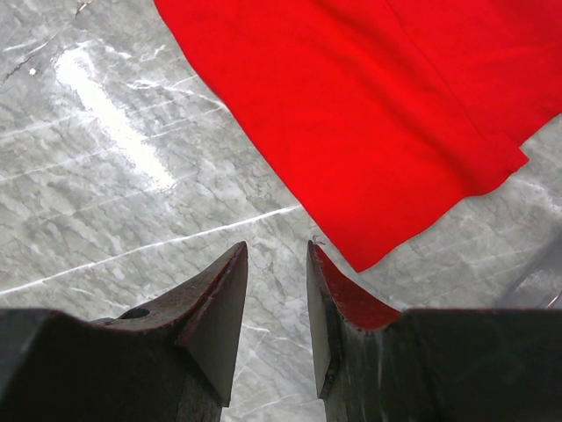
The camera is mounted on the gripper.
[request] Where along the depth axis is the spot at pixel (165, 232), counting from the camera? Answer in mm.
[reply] 249 mm
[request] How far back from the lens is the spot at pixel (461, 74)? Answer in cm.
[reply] 22.4 cm
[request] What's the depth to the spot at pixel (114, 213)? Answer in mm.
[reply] 248 mm
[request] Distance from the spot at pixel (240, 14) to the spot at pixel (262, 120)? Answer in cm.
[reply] 6.9 cm
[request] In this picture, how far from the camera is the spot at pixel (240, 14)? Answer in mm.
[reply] 223 mm
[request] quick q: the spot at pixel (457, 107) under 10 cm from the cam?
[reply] no
